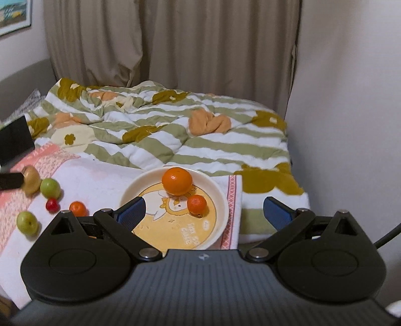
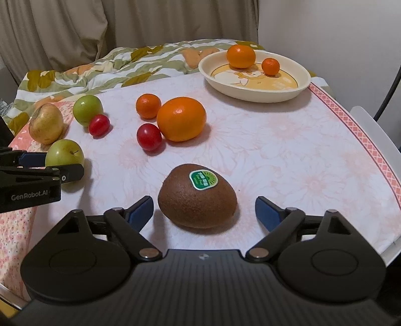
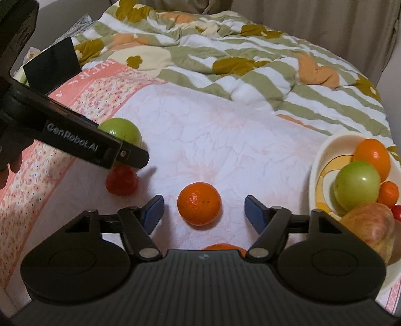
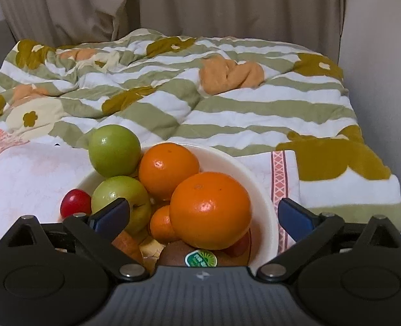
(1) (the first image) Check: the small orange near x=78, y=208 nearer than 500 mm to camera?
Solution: Yes
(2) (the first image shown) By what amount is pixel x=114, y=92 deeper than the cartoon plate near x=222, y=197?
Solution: 807 mm
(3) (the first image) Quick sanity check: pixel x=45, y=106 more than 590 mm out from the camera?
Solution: Yes
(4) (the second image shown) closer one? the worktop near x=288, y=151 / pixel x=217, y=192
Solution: Pixel x=217, y=192
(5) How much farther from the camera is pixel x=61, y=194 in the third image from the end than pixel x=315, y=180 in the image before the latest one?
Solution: 31 mm
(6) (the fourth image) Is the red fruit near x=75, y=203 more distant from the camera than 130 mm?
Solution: Yes
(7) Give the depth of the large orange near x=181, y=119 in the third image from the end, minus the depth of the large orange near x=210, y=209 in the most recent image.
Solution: 56 mm
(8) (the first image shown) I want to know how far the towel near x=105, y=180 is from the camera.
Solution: 387 mm
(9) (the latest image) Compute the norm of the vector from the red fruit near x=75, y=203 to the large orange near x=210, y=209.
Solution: 130 mm
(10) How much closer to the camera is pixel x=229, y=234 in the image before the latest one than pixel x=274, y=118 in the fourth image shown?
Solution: 448 mm
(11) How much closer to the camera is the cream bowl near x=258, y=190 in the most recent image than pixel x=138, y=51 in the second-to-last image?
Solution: 424 mm
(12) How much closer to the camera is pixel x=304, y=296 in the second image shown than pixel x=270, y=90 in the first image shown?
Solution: 1294 mm
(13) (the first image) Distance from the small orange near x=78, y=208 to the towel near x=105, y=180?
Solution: 107 mm
